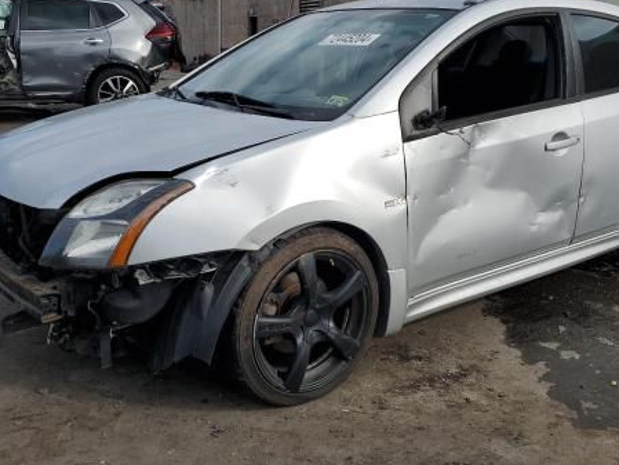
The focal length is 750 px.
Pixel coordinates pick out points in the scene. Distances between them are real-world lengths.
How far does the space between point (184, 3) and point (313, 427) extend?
2888cm

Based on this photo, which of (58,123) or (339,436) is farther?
(58,123)

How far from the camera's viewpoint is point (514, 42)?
3604 mm

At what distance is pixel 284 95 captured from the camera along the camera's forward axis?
3.37 meters

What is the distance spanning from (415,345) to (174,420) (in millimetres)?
1263

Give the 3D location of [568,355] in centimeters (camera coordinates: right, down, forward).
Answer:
(125, 59, 354)

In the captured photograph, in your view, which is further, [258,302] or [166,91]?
[166,91]

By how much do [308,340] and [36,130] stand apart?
5.30 feet

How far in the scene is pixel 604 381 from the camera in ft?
10.8

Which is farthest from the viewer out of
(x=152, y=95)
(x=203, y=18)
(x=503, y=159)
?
(x=203, y=18)

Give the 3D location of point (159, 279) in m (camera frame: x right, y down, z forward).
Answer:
(-0.52, 0.16, 2.63)

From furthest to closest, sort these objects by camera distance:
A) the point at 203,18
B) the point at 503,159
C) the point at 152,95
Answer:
1. the point at 203,18
2. the point at 152,95
3. the point at 503,159

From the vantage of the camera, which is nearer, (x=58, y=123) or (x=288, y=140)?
(x=288, y=140)

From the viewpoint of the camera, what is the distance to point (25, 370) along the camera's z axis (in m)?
3.30

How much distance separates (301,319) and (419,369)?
2.48ft

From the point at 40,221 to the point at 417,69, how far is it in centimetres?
162

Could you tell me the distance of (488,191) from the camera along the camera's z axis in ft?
10.9

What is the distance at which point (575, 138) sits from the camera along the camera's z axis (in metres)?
3.64

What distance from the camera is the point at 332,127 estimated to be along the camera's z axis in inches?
115

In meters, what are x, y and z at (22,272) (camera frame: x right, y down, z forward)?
(-1.06, 0.15, 2.85)

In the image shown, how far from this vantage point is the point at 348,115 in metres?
2.99

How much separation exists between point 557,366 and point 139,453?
1.91 metres

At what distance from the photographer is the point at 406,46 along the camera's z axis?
3281 mm
